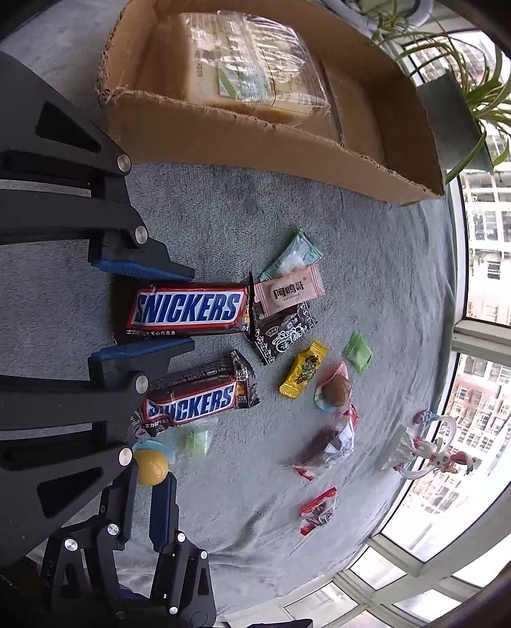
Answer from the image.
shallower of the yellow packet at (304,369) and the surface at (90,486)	the surface at (90,486)
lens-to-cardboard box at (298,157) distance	10.4 centimeters
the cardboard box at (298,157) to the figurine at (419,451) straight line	53.9 centimeters
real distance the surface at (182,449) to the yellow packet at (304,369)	10.5 centimeters
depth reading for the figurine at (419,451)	33.7 centimeters
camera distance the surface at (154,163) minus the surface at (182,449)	-3.5 centimeters
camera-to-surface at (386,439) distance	28.9 centimeters
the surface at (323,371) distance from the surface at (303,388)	2.4 centimeters
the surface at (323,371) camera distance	19.0 centimeters
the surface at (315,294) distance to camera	15.8 centimeters
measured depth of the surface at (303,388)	17.9 centimeters
